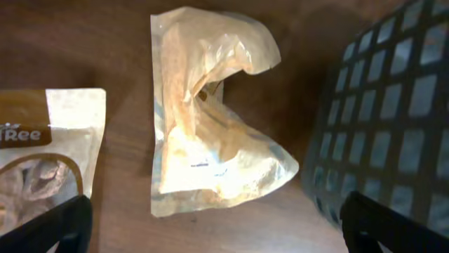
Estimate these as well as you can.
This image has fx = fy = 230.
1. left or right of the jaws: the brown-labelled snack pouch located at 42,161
left
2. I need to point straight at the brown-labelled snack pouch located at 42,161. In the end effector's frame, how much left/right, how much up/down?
left: 6.0 inches, down: 1.5 inches
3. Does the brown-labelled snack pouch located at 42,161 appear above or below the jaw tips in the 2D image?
above
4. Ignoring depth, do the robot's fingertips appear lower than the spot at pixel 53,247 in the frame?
no
